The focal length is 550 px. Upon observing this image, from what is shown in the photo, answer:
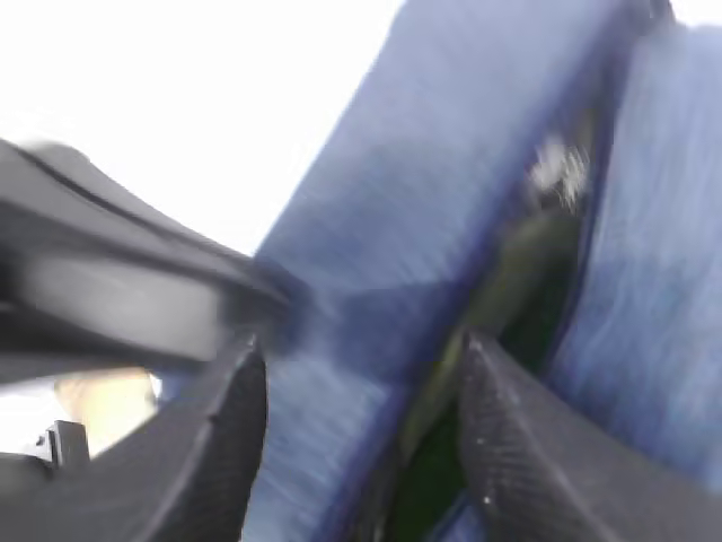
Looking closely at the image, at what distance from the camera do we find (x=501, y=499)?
88 mm

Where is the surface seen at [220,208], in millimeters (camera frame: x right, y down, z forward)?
(-112, -33, 432)

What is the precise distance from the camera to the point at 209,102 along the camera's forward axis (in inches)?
18.89

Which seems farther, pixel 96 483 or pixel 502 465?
pixel 502 465

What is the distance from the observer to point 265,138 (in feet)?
1.416

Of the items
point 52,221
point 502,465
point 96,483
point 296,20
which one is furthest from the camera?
point 296,20

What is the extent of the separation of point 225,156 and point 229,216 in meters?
0.057

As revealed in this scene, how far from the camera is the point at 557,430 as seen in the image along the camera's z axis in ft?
0.260

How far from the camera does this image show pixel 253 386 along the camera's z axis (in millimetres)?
107

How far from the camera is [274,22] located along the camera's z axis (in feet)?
1.523

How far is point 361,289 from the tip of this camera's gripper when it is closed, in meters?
0.017

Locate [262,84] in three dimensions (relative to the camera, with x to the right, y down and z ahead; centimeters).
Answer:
(-8.3, -13.5, 45.3)

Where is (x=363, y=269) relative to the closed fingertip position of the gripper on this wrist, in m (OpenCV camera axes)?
(0.001, -0.021, 0.006)

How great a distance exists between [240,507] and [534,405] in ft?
0.184

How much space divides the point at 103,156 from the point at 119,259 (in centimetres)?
45.6

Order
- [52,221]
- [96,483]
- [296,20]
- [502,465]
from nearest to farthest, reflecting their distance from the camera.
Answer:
[96,483] → [502,465] → [52,221] → [296,20]

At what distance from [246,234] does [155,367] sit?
0.927ft

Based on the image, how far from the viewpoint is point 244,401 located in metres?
0.101

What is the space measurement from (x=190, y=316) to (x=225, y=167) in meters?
0.337

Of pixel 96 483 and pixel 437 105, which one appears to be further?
pixel 437 105

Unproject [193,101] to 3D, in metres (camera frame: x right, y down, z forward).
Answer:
(-0.150, -0.131, 0.489)

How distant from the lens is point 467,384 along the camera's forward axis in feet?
0.348

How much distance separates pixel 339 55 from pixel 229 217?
14.6cm

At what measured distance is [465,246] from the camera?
12.3cm

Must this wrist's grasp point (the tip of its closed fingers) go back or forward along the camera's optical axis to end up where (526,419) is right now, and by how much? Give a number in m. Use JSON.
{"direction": "back", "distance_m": 0.039}

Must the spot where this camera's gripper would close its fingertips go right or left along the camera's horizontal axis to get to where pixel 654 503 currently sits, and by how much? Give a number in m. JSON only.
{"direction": "right", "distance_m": 0.033}

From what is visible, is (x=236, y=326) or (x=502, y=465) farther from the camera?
(x=236, y=326)
